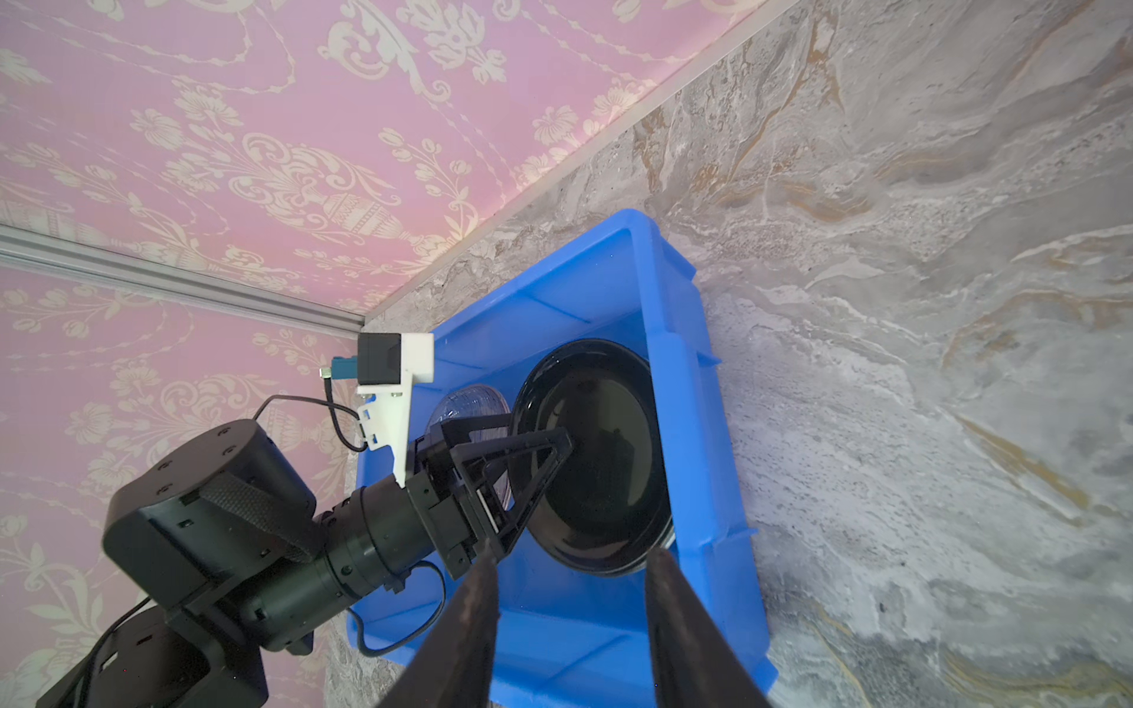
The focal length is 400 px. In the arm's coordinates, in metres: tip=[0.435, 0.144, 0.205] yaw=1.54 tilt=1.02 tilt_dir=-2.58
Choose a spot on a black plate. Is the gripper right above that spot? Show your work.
Black plate: at (602, 465)
Where the gripper would land: (793, 527)
Error right in the image ≈ -0.114 m
Error up in the image ≈ 0.035 m
Image right, in the arm's axes = (cos(yaw), sin(yaw)) = (cos(1.54), sin(1.54)) = (0.031, 1.000)
Image up, in the arm's axes = (-sin(yaw), cos(yaw)) = (-1.000, 0.031)
Move = error right * image right + error up * image up = -0.114 * (0.031, 1.000) + 0.035 * (-1.000, 0.031) = (-0.039, -0.113) m
Target = tip + move = (0.435, 0.144) + (-0.039, -0.113) = (0.396, 0.031) m
Distance to move = sqrt((-0.039)^2 + (-0.113)^2) = 0.120 m
Lined up (within 0.02 m)? 0.120 >= 0.02, so no
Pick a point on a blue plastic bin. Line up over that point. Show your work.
Blue plastic bin: at (686, 342)
Where the gripper would land: (793, 527)
Error right in the image ≈ -0.010 m
Error up in the image ≈ 0.082 m
Image right, in the arm's axes = (cos(yaw), sin(yaw)) = (cos(1.54), sin(1.54)) = (0.031, 1.000)
Image up, in the arm's axes = (-sin(yaw), cos(yaw)) = (-1.000, 0.031)
Move = error right * image right + error up * image up = -0.010 * (0.031, 1.000) + 0.082 * (-1.000, 0.031) = (-0.082, -0.007) m
Target = tip + move = (0.435, 0.144) + (-0.082, -0.007) = (0.353, 0.137) m
Distance to move = sqrt((-0.082)^2 + (-0.007)^2) = 0.082 m
Lined up before the move (within 0.02 m)? 0.082 >= 0.02, so no
